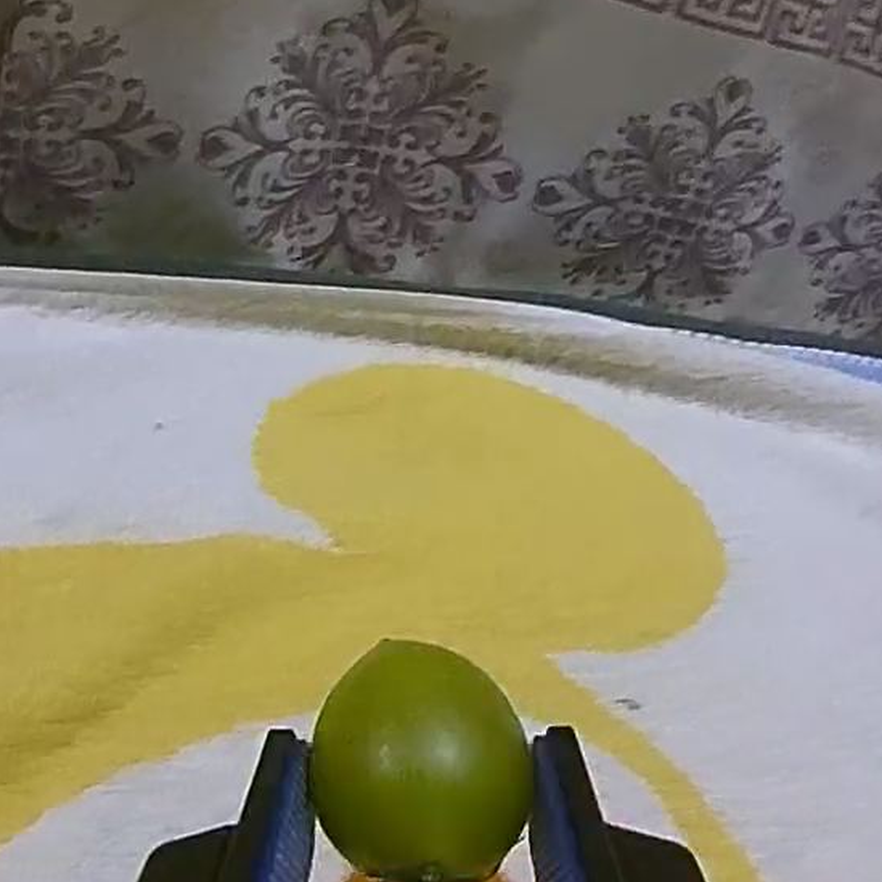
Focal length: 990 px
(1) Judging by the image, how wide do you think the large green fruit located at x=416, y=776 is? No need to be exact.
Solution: Close to 29 mm.
